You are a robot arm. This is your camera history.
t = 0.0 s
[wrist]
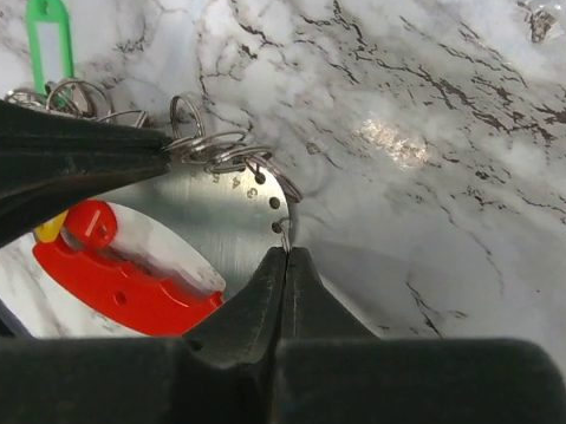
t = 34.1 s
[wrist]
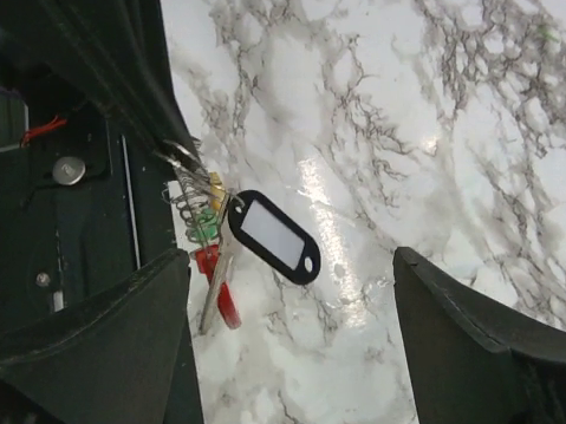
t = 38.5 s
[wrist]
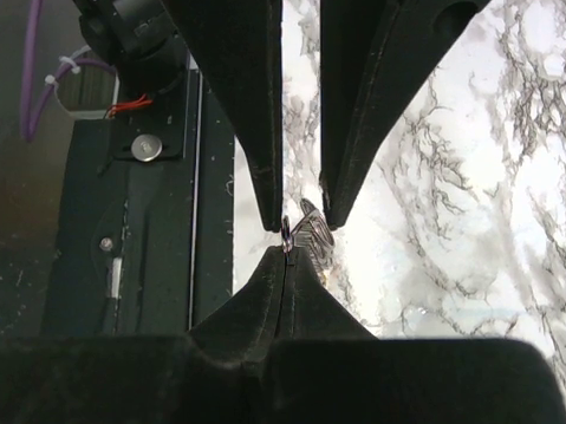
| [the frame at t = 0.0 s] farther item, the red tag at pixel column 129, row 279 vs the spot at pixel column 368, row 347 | red tag at pixel column 129, row 279 |
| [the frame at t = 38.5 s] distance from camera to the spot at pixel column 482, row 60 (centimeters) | 50 |
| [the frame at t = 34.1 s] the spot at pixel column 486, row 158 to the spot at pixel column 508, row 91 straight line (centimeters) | 8 |
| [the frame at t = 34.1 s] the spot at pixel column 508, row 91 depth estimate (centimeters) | 46 |
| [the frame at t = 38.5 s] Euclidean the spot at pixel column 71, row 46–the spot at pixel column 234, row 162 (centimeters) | 24 |
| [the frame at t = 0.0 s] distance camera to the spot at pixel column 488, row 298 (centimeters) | 13 |
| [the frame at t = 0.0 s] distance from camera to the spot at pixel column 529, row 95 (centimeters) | 11 |
